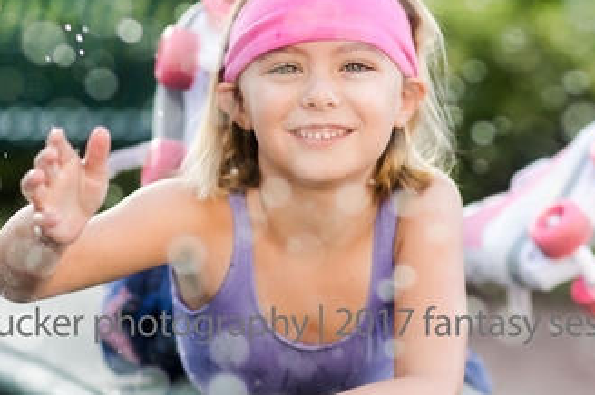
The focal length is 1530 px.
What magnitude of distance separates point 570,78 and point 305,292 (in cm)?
395

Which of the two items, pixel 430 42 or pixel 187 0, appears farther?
pixel 187 0

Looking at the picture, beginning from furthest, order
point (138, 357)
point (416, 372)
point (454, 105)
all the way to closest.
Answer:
point (454, 105), point (138, 357), point (416, 372)

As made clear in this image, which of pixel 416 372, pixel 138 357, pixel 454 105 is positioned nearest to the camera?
pixel 416 372

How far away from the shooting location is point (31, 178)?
1977 millimetres

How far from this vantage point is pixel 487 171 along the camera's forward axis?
6107 millimetres

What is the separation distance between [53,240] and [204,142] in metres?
0.46

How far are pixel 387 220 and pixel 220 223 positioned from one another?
26cm

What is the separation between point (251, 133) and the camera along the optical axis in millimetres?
2461

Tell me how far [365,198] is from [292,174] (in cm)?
16

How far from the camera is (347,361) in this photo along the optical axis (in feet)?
7.87

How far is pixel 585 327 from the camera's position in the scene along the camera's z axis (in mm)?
5703

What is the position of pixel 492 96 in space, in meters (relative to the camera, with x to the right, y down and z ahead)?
(0.79, -0.41, 6.21)

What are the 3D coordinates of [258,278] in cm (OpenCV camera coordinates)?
(-6, 13, 238)

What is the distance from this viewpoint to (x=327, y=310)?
2.39 meters

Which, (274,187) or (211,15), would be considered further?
(211,15)

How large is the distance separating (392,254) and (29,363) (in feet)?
2.85

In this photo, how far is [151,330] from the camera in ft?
9.00

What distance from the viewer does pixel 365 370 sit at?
95.5 inches

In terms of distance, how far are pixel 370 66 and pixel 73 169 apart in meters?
0.50

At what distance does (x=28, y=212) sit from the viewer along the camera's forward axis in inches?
83.4

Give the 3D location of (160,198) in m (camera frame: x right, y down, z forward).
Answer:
(-0.21, 0.00, 2.35)
